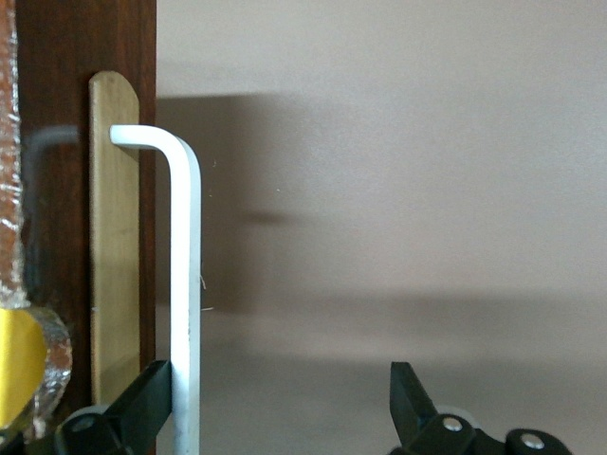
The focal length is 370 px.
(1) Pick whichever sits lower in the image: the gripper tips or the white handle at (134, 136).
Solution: the gripper tips
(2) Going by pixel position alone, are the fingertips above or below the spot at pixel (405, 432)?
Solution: above
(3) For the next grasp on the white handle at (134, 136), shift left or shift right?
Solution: left
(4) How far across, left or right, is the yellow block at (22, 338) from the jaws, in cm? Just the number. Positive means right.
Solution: -8.6
